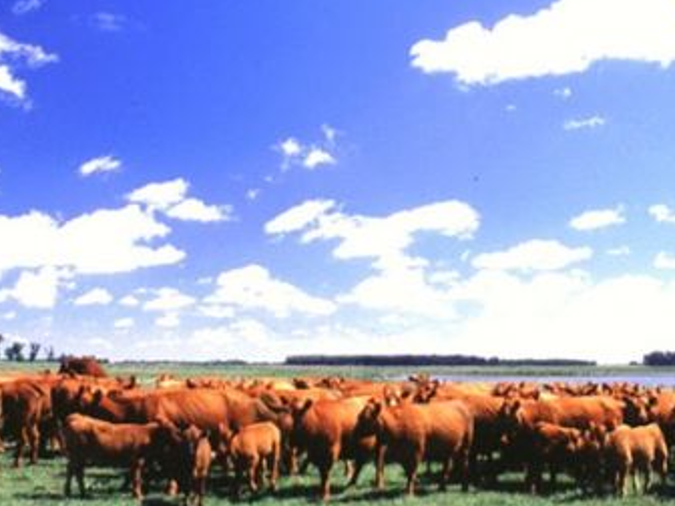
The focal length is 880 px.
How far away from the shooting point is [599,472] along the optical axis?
18.6 meters

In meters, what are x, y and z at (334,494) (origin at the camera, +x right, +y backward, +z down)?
(-0.06, -17.93, 4.92)

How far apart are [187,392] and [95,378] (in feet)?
37.1

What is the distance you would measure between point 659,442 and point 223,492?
30.5 feet

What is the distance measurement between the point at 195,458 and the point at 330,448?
322 cm

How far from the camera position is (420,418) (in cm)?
1906

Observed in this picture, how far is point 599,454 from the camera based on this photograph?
1850 cm

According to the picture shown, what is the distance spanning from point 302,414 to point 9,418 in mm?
9156

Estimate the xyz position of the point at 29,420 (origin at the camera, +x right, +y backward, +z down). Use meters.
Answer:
(-8.23, -23.40, 4.49)

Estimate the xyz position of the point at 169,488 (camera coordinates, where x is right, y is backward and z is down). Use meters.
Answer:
(-3.46, -18.17, 4.88)

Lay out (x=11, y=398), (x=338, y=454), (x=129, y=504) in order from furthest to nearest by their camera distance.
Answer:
(x=11, y=398) > (x=338, y=454) > (x=129, y=504)

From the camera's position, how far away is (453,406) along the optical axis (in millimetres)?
20109

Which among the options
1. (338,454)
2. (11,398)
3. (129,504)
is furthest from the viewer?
(11,398)

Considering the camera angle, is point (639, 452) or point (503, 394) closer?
point (639, 452)

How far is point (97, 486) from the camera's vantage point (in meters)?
18.8

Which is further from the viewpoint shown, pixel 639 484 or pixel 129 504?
pixel 639 484

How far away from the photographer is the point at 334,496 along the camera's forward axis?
57.7 ft

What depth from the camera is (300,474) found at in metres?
21.5

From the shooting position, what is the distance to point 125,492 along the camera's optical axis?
1810 centimetres

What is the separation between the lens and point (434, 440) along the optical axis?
1917 cm

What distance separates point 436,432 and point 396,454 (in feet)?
3.34

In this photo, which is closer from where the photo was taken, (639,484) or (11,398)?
(639,484)

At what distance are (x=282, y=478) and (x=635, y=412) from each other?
9.20 m
